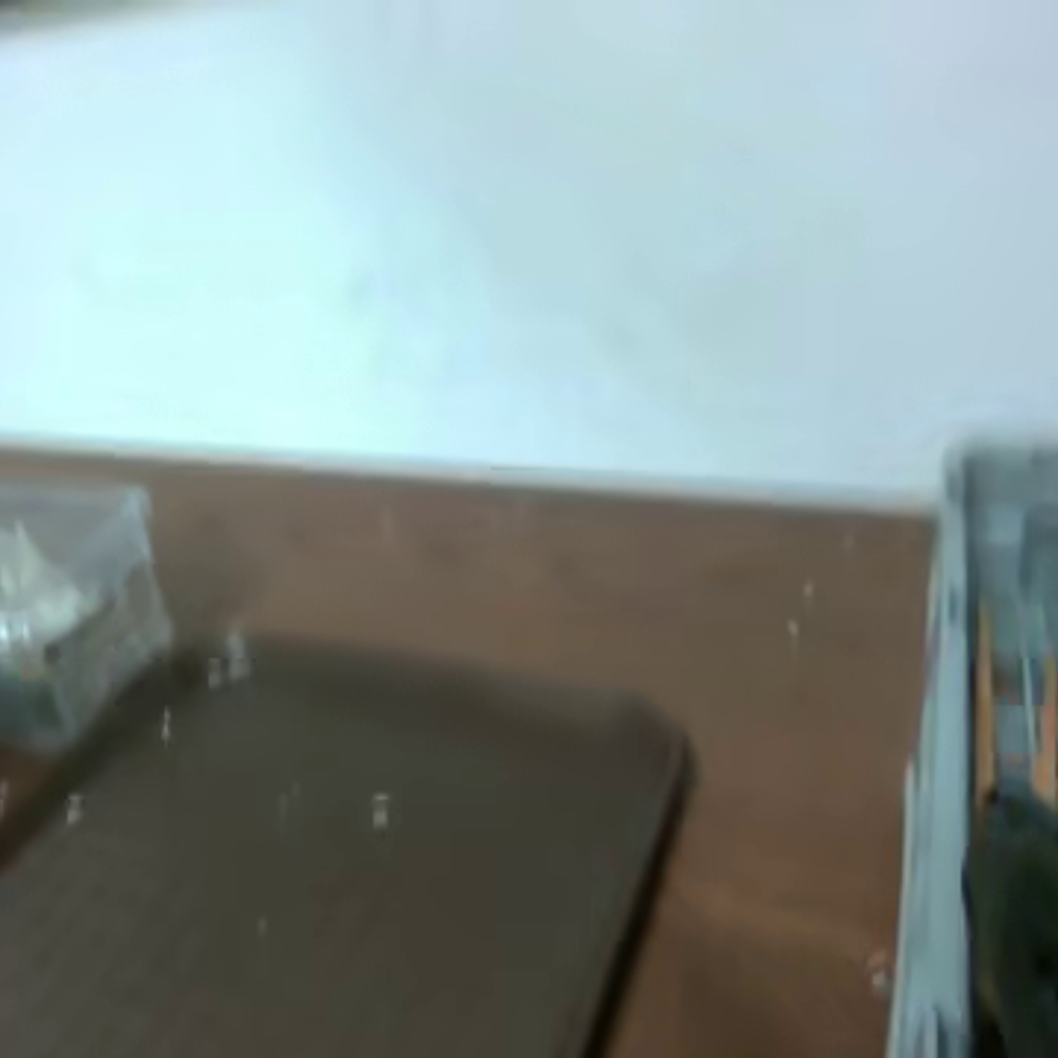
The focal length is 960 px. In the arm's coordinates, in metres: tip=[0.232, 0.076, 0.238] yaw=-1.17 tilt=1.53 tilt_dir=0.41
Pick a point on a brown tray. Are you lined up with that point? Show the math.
Brown tray: at (336, 877)
Where the gripper would land if lowered straight down: below the picture
Offset right in the picture ≈ -0.104 m
Offset up in the picture ≈ 0.228 m
Picture right, in the arm's axes = (cos(yaw), sin(yaw)) = (cos(-1.17), sin(-1.17)) = (0.390, -0.921)
Picture up, in the arm's axes = (-sin(yaw), cos(yaw)) = (0.921, 0.390)
Move = offset right * picture right + offset up * picture up = -0.104 * (0.390, -0.921) + 0.228 * (0.921, 0.390) = (0.169, 0.185) m
Goal = tip + move = (0.232, 0.076) + (0.169, 0.185) = (0.401, 0.261) m
Length of the move = sqrt(0.169^2 + 0.185^2) = 0.251 m
Lined up (within 0.02 m)? 0.251 >= 0.02, so no
